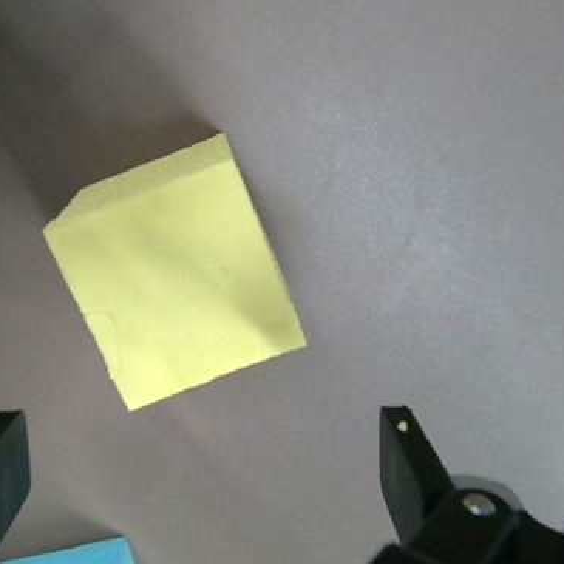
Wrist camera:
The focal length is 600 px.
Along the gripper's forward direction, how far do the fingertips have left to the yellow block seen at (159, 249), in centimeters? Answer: Still 1.9 cm.
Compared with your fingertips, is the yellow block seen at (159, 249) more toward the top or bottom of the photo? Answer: The yellow block seen at (159, 249) is closer to the top edge than the fingertips.
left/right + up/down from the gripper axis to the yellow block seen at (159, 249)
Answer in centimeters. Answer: Go 1.4 cm left and 4.3 cm up.
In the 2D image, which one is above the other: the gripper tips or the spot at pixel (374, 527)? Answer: The gripper tips appear above the spot at pixel (374, 527) in the 2D image.
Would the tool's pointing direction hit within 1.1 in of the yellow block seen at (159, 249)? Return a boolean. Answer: False
